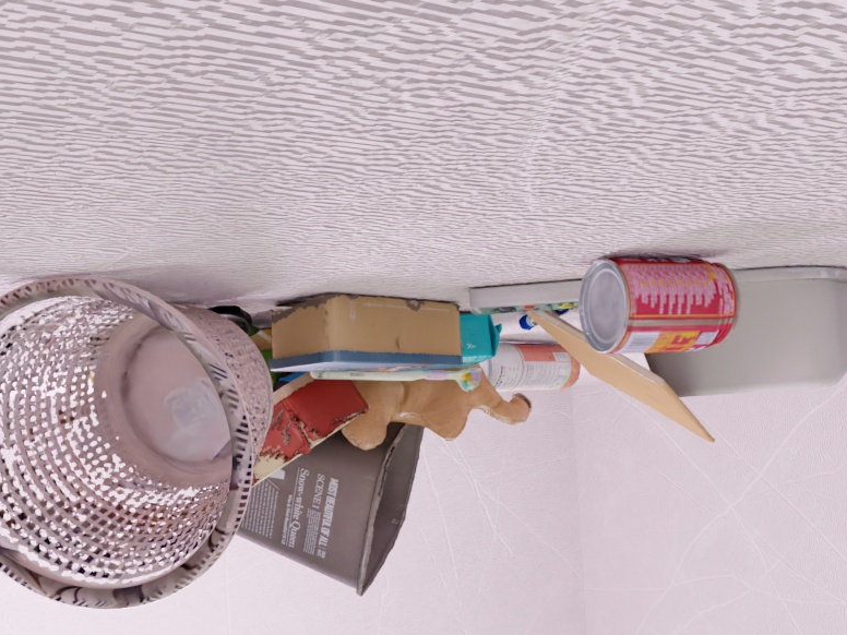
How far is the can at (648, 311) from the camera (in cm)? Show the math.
Edges: (579, 304), (737, 304)
True span across the line of sight ≈ 11.1 cm
Span in pixels = 737 - 579 = 158 px
Focal length ≈ 1000 px
Distance = focal length * true span / span in pixels = 1000 * 11.1 / 158 = 70.3 cm
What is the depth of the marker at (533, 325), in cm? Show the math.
Edges: (519, 318), (569, 311)
True span across the line of sight ≈ 4.9 cm
Span in pixels = sqrt((569 - 519)^2 + (318 - 311)^2) = 50 px
Distance = focal length * true span / span in pixels = 1000 * 4.9 / 50 = 98.0 cm
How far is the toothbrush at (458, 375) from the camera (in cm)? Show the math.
Edges: (311, 377), (483, 372)
True span across the line of sight ≈ 16.6 cm
Span in pixels = sqrt((483 - 311)^2 + (377 - 372)^2) = 172 px
Distance = focal length * true span / span in pixels = 1000 * 16.6 / 172 = 96.5 cm
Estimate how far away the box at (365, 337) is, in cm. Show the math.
Edges: (270, 333), (460, 330)
True span across the line of sight ≈ 16.3 cm
Span in pixels = sqrt((460 - 270)^2 + (333 - 330)^2) = 190 px
Distance = focal length * true span / span in pixels = 1000 * 16.3 / 190 = 85.8 cm
